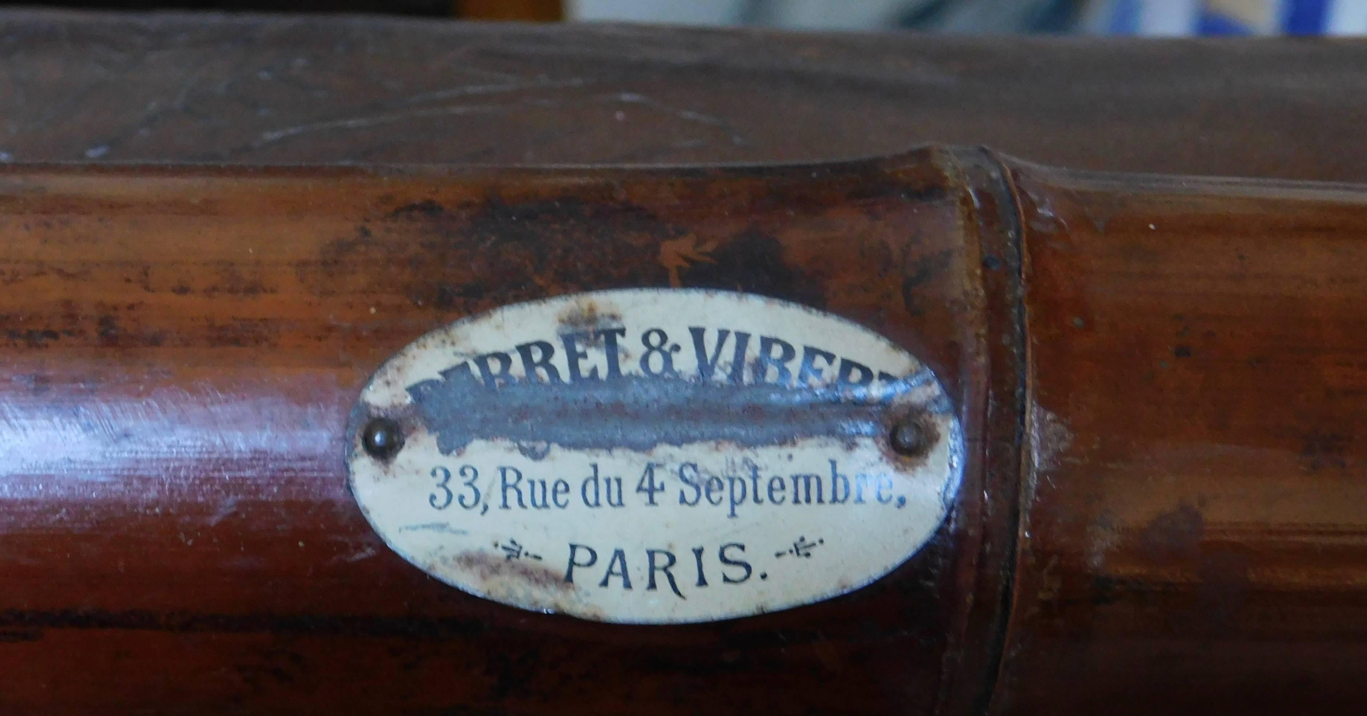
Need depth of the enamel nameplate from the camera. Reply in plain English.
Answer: Depth: 10.9 cm.
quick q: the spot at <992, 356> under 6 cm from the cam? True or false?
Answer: False.
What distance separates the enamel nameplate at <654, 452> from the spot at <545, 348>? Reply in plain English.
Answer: Roughly 1.0 cm in a straight line.
